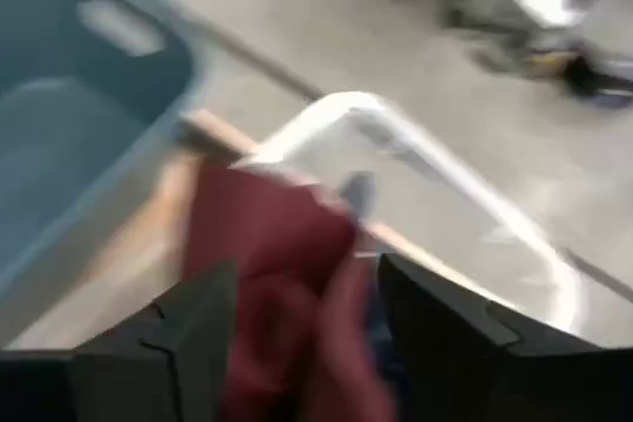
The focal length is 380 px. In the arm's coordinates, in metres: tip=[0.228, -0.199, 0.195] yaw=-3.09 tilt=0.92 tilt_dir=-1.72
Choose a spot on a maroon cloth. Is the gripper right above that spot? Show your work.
Maroon cloth: at (271, 258)
Spot straight below the gripper: (223, 377)
Offset right in the picture ≈ -0.005 m (as if seen from straight overhead; perspective puts the point's pixel right of the landing spot)
Offset up in the picture ≈ 0.020 m
Picture right, in the arm's axes = (cos(yaw), sin(yaw)) = (cos(-3.09), sin(-3.09)) = (-0.999, -0.052)
Picture up, in the arm's axes = (-sin(yaw), cos(yaw)) = (0.052, -0.999)
Move = offset right × picture right + offset up × picture up = -0.005 × (-0.999, -0.052) + 0.020 × (0.052, -0.999) = (0.006, -0.020) m
Goal = tip + move = (0.228, -0.199) + (0.006, -0.020) = (0.234, -0.219) m
Length of the move = √(0.006² + (-0.020)²) = 0.021 m
Lined up (within 0.02 m)? 0.021 ≥ 0.02, so no
